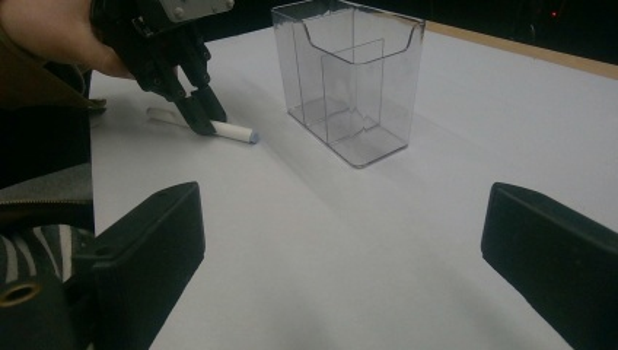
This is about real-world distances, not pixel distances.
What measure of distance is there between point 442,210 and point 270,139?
6.45 inches

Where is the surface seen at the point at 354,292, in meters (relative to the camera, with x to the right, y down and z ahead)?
(0.026, 0.064, 0.175)

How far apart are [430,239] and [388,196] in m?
0.04

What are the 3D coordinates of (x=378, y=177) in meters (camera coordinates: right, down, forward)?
(0.055, 0.001, 0.248)

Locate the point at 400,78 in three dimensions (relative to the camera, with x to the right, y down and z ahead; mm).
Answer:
(65, -69, 223)

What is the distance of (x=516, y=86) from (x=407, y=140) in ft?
0.57

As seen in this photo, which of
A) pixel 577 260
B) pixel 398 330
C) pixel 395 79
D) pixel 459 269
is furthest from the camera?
pixel 395 79

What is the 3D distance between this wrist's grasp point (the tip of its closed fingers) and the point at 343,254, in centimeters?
9.3

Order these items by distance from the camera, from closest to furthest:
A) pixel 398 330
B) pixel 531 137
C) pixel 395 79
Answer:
pixel 398 330 → pixel 395 79 → pixel 531 137

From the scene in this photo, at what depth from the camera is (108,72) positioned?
0.863 feet

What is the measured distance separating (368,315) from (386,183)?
10.7 centimetres

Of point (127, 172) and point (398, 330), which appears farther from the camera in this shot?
point (127, 172)

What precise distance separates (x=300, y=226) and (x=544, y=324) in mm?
140

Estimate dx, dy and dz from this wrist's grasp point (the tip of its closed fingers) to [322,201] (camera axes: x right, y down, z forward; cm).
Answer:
(0.2, 1.1, 11.9)

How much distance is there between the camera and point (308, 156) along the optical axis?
276mm

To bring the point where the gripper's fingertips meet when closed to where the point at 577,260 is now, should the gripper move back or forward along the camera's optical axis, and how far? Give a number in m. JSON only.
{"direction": "back", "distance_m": 0.048}

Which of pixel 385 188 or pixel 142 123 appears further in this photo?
pixel 142 123

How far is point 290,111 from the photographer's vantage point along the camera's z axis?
0.33 metres

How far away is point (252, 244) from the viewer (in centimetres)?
20.5

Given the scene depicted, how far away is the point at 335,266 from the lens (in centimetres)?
18.8

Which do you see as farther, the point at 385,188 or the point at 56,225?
the point at 56,225

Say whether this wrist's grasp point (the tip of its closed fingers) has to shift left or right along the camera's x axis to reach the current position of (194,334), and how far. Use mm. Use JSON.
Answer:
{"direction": "left", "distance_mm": 68}

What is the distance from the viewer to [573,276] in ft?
0.21

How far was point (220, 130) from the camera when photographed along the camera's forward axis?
12.03 inches

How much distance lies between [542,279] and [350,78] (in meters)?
0.16

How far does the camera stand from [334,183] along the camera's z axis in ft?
0.81

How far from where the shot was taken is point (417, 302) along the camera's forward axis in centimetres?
16.7
